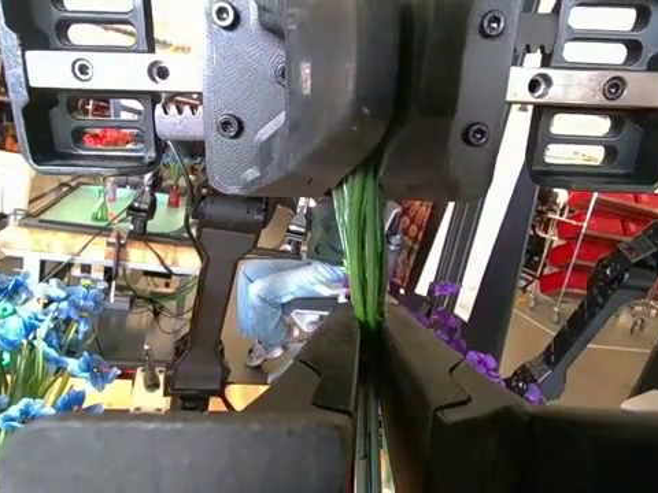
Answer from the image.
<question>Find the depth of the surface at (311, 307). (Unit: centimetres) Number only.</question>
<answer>223.3</answer>
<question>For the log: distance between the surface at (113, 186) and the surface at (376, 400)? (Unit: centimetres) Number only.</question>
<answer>213.1</answer>
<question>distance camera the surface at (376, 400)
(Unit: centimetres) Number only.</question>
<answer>9.4</answer>
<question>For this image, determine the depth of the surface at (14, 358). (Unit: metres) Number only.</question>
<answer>0.326</answer>
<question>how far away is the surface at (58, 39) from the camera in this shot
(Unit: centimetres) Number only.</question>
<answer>12.2</answer>
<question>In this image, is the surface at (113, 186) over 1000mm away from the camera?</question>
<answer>yep</answer>
